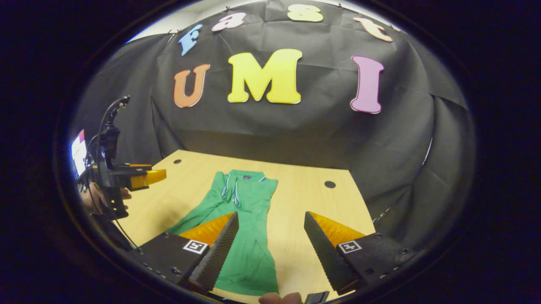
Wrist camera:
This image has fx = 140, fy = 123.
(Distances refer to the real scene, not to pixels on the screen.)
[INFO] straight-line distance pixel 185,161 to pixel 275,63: 76.3 centimetres.
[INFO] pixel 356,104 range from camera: 44.6 centimetres.
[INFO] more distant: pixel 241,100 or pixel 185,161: Pixel 185,161.
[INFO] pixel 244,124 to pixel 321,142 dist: 37.9 centimetres.
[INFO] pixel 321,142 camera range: 59.9 centimetres.
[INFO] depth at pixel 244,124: 62.4 centimetres.
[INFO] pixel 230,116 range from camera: 62.0 centimetres.
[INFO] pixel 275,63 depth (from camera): 45.7 centimetres.
